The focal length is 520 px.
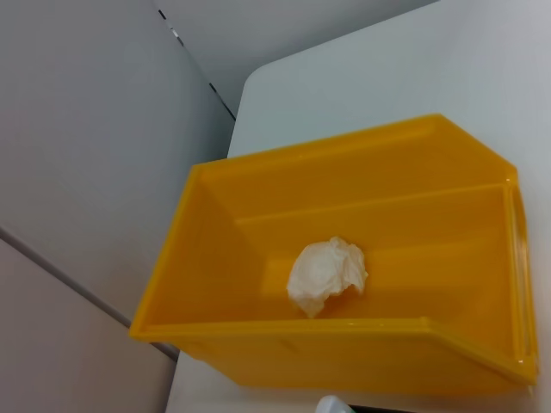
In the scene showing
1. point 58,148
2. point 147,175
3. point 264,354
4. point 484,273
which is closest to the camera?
point 264,354

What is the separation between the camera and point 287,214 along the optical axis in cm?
39.8

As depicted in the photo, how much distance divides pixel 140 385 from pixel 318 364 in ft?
0.561

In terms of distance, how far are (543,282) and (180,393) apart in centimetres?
27.9

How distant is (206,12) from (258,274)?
0.362 meters

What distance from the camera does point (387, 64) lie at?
0.552m

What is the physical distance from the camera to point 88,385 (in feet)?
1.205

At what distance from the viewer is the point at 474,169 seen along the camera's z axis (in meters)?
0.328

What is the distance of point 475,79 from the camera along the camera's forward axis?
1.572ft

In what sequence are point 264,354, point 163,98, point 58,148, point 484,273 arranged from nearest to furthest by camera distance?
point 264,354 → point 484,273 → point 58,148 → point 163,98

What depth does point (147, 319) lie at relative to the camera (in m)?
0.320

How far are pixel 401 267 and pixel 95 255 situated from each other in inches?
9.20

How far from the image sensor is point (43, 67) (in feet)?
1.366

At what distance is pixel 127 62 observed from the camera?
534 millimetres

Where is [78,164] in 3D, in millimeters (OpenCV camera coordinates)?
(-152, -35, 420)

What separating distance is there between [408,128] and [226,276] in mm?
174

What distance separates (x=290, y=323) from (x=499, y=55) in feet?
1.161

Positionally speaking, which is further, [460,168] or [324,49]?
[324,49]

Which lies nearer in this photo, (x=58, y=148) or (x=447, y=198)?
(x=447, y=198)

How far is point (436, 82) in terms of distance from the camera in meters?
0.500

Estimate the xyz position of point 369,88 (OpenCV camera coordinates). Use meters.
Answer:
(0.103, -0.124, 0.542)

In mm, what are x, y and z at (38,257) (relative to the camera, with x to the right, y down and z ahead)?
(-156, 33, 356)

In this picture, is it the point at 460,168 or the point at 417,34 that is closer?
the point at 460,168
